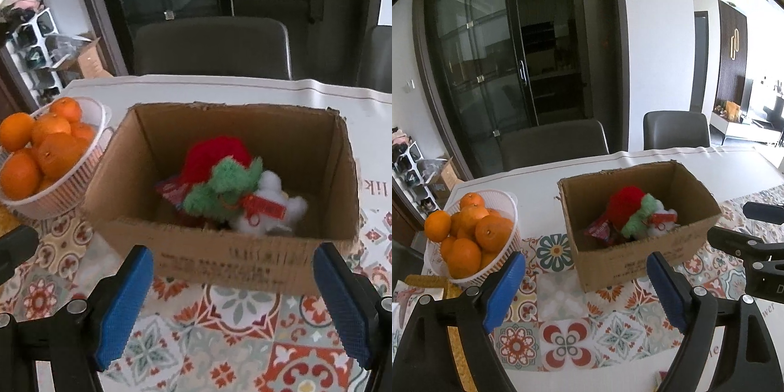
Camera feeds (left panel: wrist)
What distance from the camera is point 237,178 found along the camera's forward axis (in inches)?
9.89

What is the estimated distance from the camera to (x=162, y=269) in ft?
1.04

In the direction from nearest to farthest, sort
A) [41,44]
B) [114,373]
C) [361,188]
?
[114,373], [361,188], [41,44]

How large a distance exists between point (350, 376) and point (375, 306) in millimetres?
255

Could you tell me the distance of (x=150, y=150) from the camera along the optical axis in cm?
36.9

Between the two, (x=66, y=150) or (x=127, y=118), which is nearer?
(x=127, y=118)

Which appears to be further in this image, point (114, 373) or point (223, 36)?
point (223, 36)

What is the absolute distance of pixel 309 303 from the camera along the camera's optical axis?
294 millimetres

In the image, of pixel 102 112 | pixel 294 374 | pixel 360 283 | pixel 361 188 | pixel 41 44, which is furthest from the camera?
pixel 41 44

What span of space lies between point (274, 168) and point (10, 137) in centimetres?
47.1

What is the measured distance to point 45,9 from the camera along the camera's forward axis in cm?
132.2

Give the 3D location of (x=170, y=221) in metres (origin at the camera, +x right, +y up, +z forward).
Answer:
(-0.034, -0.035, 0.384)

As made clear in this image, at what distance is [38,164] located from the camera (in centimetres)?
38.2

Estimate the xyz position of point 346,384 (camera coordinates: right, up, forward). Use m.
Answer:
(0.153, -0.211, 0.229)

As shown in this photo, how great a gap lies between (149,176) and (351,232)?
0.26 metres

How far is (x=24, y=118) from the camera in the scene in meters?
0.47

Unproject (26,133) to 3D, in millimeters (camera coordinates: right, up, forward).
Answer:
(-333, 112, 475)

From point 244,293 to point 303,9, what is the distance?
115.84 inches

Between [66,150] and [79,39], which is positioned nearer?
[66,150]

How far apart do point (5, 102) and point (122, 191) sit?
201.4 cm

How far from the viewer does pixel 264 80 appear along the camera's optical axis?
1.802ft

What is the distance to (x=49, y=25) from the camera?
141.4 cm

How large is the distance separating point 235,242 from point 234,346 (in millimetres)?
159
